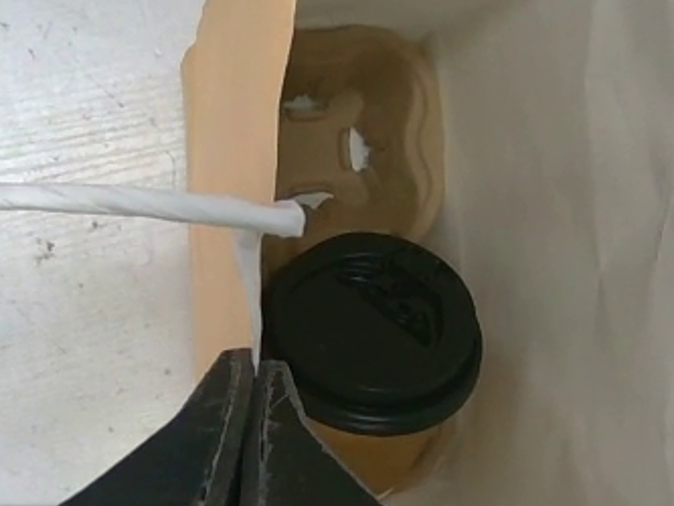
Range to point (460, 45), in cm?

35.3cm

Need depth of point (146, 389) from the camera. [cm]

38.4cm

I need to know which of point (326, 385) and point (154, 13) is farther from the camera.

point (154, 13)

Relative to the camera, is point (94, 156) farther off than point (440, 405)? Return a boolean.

true

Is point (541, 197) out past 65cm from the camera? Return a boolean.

false

